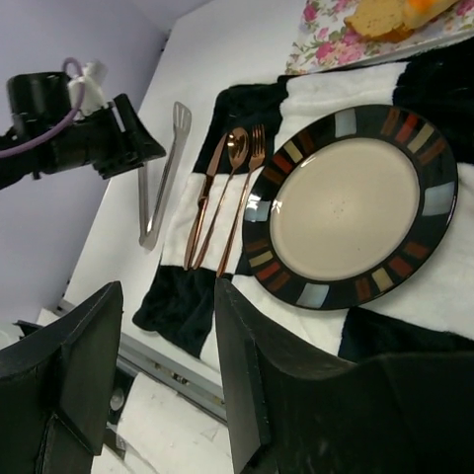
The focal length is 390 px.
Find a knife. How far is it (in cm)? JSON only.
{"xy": [202, 201], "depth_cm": 56.5}
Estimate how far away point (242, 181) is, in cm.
52.6
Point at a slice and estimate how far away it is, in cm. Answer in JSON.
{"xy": [378, 19], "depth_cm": 44.2}
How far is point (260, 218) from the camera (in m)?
0.463
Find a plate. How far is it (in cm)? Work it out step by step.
Location: (350, 206)
Edge pixels: (259, 282), (440, 133)
Apparent size = sqrt((440 - 259)^2 + (282 - 133)^2) = 234 px
Actual size ≈ 21.5 cm
Depth = focal length * actual size / apparent size = 390 * 21.5 / 234 = 35.8 cm
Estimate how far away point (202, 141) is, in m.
0.638
